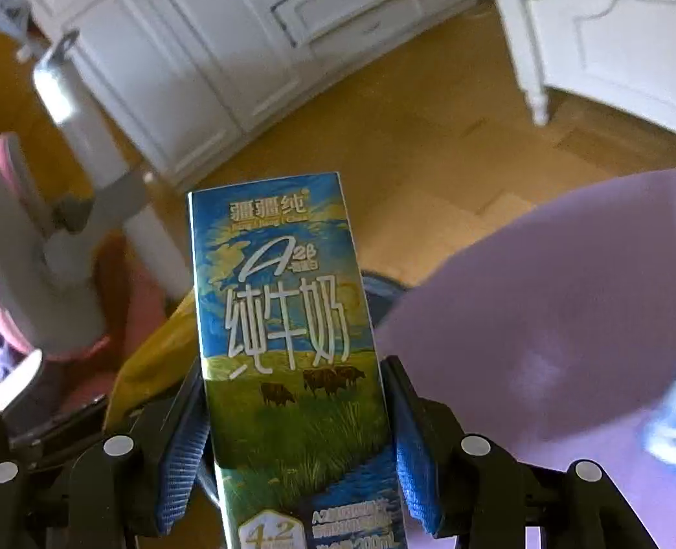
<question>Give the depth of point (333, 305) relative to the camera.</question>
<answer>112 mm</answer>
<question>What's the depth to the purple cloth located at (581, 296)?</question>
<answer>197 mm</answer>
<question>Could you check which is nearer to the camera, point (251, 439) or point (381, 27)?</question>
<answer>Point (251, 439)</answer>
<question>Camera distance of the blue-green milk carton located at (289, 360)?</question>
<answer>105 mm</answer>
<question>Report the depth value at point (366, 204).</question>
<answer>1216 mm</answer>
